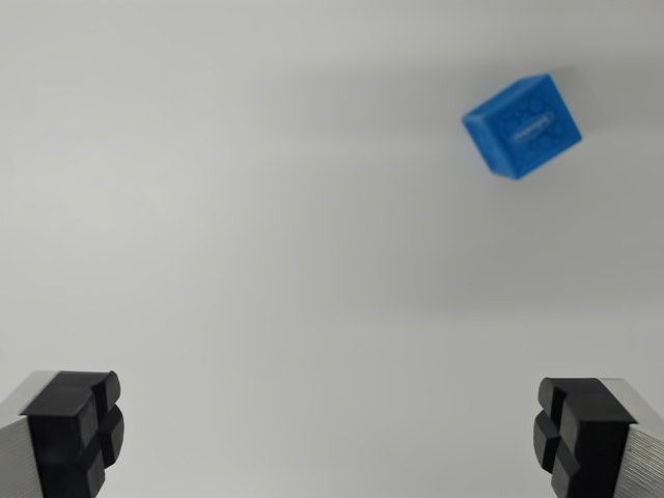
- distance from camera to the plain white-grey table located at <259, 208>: 42.9 centimeters
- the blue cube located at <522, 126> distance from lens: 37.4 centimeters
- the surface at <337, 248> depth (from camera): 44.0 centimeters
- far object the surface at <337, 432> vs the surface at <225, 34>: the surface at <337, 432>
